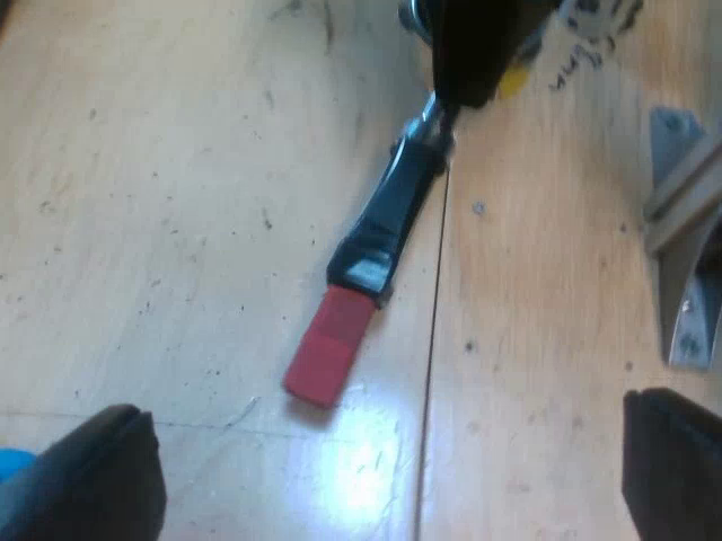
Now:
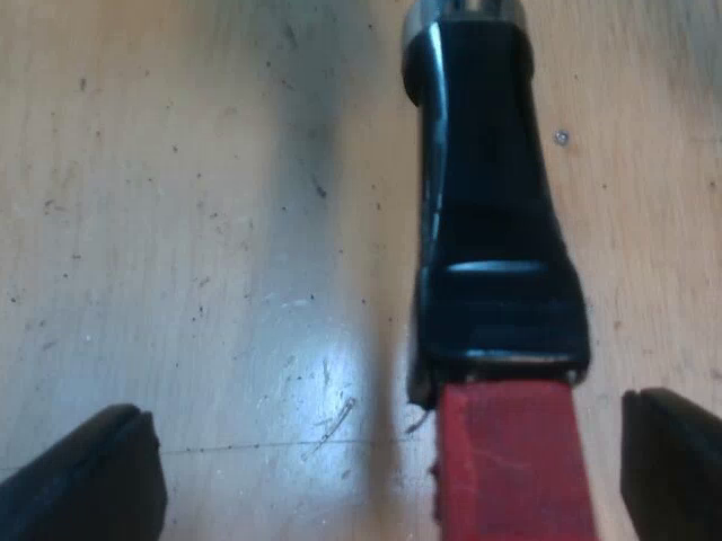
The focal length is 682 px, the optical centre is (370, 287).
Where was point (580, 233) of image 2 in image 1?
[480, 288]
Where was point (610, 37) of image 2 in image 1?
[538, 129]
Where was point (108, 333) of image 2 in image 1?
[69, 313]
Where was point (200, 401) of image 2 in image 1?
[131, 380]
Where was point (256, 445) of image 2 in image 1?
[171, 424]
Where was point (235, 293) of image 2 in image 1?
[179, 296]
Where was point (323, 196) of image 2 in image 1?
[269, 228]
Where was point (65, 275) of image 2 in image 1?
[46, 263]
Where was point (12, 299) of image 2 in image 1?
[1, 275]
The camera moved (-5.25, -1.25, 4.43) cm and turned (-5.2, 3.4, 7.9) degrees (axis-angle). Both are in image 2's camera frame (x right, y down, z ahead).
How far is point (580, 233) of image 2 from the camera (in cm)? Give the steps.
Same point in image 1: (480, 288)
Lens distortion: small
Without the rotation = (480, 288) rotated by (5.2, -3.4, -7.9) degrees = (434, 214)
Shift in x = 434 - 580 = -146 px
Pixels from centre = 434 - 370 = 64 px
Depth = (focal length * move right - pixels from centre * move ahead) / shift = (682 * (-5.25) - 64 * 4.43) / (-146) = (-3580.5 - 283.52) / (-146) = -3864.02 / (-146) = 26.5 cm
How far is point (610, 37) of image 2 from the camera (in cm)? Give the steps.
Same point in image 1: (538, 129)
Lens distortion: small
Without the rotation = (538, 129) rotated by (5.2, -3.4, -7.9) degrees = (472, 45)
Shift in x = 472 - 610 = -138 px
Pixels from centre = 472 - 370 = 102 px
Depth = (focal length * move right - pixels from centre * move ahead) / shift = (682 * (-5.25) - 102 * 4.43) / (-138) = (-3580.5 - 451.86) / (-138) = -4032.36 / (-138) = 29.2 cm
